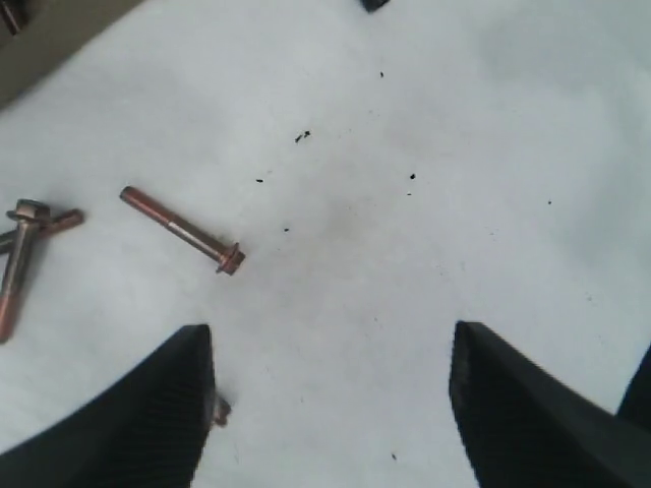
Query: Find the real distance, not the image one, between the bolt at pixel (183,232) and point (535,127).
a) 110.4 centimeters
b) 26.3 centimeters
c) 53.9 centimeters
Result: b
Query: what's the real distance point (367,392) to point (349,345)
a) 3.4 centimeters
b) 2.3 centimeters
Result: a
Query: What's the depth of point (535,127) in this frame?
a) 37.4 centimeters
b) 80.9 centimeters
c) 378.0 centimeters
d) 174.9 centimeters
Result: a
Query: From the camera, how far is point (22,433)?
a) 38.6 centimeters
b) 26.5 centimeters
c) 56.2 centimeters
Result: b
Query: Roughly how far is point (22,433) from point (456,434) in the actual scene?
a) 6.9 centimeters
b) 13.5 centimeters
c) 26.2 centimeters
d) 3.6 centimeters
Result: c
Query: How far away does the bolt at pixel (183,232) sit from the point where this was shot?
a) 28.6 centimeters
b) 14.8 centimeters
Result: a
Query: Camera-to-point (349,345) range?
a) 32.3 centimeters
b) 52.8 centimeters
Result: a
Query: What is the depth value of point (456,434)?
a) 34.4 centimeters
b) 21.9 centimeters
c) 13.9 centimeters
Result: a
